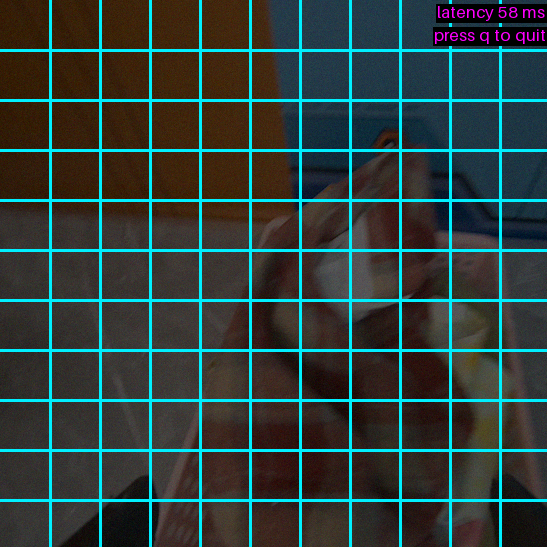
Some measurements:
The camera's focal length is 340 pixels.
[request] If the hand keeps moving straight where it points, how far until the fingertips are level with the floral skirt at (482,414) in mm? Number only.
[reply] 130
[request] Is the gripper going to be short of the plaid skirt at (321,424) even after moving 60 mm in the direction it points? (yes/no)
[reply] Yes
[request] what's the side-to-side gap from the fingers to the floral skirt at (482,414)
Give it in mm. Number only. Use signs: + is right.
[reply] 121
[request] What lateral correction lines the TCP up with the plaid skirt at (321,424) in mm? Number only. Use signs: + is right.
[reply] 1
